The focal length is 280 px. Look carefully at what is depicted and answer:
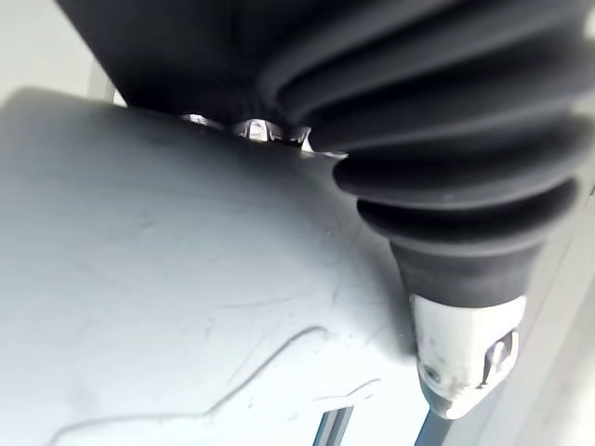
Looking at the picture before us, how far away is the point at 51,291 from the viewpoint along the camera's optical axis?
6.2cm

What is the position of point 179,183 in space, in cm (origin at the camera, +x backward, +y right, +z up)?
(-7.7, -3.4, 1.3)

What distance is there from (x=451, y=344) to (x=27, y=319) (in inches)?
4.01

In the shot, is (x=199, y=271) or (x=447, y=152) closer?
(x=447, y=152)

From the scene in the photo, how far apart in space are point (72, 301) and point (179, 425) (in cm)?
3.7

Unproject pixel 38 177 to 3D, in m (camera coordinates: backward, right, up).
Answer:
(-0.066, -0.063, 0.013)

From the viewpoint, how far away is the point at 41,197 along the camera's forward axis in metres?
0.065

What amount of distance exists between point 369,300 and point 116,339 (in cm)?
6.9

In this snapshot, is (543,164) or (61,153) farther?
(61,153)

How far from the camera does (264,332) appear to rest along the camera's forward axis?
0.075 meters

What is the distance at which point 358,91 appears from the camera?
49 millimetres

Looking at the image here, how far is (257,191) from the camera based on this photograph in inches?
3.30

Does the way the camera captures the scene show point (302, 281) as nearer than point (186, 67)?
No

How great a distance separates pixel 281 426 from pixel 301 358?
1.7cm

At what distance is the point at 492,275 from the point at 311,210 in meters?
0.050

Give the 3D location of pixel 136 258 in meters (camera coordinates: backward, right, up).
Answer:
(-0.069, -0.042, -0.006)

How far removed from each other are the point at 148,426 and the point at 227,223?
0.163 ft

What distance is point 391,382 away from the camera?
89mm

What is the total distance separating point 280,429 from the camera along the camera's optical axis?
74 millimetres

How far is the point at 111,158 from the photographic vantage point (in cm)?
7.3

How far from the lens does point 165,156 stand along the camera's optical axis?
0.077 m
